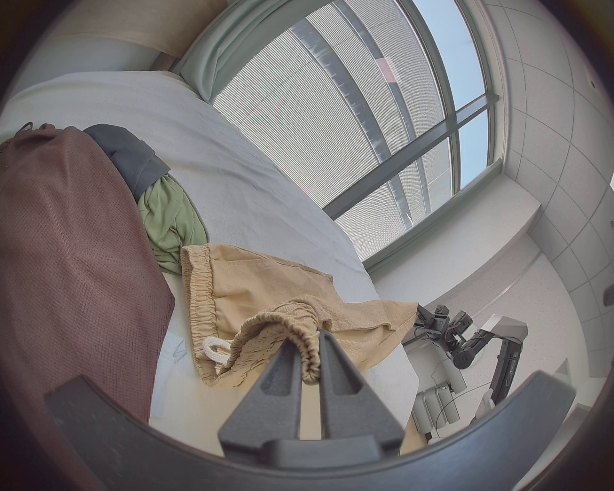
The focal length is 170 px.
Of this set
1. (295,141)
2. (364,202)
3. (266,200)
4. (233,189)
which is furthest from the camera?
(364,202)

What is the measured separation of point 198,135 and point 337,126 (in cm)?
102.7

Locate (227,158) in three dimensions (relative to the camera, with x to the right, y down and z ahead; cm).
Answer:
(-24.9, -27.4, 45.6)

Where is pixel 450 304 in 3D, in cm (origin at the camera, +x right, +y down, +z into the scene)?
(211.5, 87.1, 188.8)

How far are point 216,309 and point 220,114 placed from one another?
1.02m

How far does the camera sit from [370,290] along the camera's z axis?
1.08 metres

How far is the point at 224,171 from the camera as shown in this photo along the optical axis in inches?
15.51

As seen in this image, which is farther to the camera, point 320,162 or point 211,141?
point 320,162

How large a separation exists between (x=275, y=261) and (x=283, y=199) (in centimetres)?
43.0

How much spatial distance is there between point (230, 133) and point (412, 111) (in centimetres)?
145.9

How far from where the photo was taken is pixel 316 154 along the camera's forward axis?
1.17 metres

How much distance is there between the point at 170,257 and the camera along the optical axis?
6.53 inches

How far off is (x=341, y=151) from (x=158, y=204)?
1353 mm

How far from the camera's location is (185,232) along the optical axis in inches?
7.07

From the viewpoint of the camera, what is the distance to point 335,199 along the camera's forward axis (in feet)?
5.08

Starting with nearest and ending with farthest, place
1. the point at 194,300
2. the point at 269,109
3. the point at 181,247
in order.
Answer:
1. the point at 194,300
2. the point at 181,247
3. the point at 269,109

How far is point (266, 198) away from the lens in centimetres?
53.7

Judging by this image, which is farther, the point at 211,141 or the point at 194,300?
the point at 211,141

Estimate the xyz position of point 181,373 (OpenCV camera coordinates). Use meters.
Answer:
(-0.123, 0.126, 0.112)

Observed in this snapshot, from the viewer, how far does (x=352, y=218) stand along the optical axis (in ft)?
5.49

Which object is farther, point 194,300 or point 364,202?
point 364,202

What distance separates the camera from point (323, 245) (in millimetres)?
764

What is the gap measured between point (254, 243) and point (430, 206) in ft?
7.85
